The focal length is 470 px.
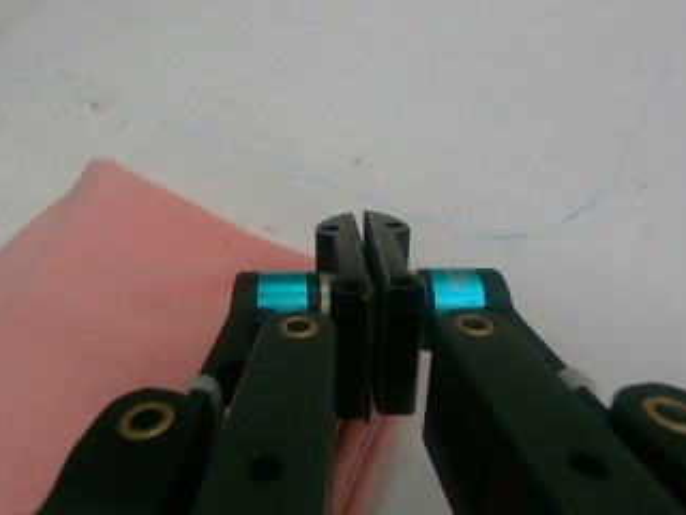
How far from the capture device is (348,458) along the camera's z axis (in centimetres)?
11.1

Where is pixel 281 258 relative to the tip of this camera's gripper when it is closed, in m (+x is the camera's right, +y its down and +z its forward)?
(-0.021, -0.006, 0.035)

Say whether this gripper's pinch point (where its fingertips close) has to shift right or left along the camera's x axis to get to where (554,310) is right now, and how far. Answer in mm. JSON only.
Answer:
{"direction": "right", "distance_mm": 53}

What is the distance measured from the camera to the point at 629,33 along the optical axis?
0.17 metres

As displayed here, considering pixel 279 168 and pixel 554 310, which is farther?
pixel 279 168

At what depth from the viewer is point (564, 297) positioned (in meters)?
0.13

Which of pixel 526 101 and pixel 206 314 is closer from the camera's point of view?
pixel 206 314

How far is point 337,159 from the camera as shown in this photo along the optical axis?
171 mm

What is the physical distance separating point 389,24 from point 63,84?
0.608ft

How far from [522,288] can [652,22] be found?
0.12m

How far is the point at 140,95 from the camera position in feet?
0.74

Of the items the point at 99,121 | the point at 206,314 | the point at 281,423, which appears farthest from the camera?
the point at 99,121

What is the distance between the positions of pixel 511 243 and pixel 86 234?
0.499 feet

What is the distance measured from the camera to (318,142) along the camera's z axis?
0.18 meters

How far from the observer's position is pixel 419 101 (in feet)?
0.59

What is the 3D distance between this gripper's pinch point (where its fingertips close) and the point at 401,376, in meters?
0.03

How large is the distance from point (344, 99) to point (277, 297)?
0.13 meters

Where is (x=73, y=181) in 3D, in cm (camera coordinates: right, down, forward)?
(-12.0, -3.4, 20.0)

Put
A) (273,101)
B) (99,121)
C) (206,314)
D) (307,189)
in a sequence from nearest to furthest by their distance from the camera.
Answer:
(206,314) < (307,189) < (273,101) < (99,121)

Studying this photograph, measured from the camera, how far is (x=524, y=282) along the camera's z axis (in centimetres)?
13.1

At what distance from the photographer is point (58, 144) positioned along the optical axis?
0.22m

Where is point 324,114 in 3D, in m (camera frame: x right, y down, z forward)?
(-0.008, -0.057, 0.187)

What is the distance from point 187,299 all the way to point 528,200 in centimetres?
11.0

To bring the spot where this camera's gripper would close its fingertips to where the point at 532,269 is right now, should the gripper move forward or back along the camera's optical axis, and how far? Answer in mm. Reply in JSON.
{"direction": "forward", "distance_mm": 19}

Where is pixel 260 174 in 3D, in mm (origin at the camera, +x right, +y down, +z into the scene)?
(-32, -31, 176)

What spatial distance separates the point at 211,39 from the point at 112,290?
0.501 feet

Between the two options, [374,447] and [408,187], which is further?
[408,187]
